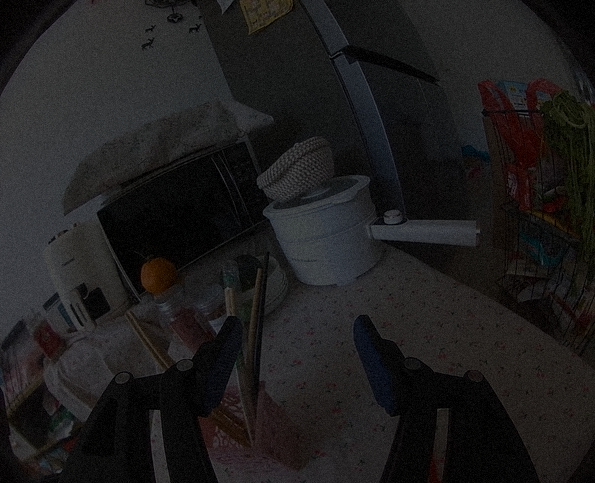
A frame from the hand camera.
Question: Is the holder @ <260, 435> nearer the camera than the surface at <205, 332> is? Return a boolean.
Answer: true

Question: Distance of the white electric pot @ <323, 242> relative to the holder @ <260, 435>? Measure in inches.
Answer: 12.9 in

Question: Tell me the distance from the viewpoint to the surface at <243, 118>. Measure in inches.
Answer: 20.3 in

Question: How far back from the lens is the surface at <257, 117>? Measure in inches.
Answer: 20.4 in

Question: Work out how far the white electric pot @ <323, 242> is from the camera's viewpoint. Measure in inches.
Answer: 16.1 in

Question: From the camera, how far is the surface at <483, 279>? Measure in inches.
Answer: 26.4 in

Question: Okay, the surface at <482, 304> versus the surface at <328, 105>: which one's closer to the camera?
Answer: the surface at <482, 304>

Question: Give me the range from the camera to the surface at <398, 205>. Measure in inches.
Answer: 21.0 in

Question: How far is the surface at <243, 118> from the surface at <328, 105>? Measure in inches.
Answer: 9.1 in

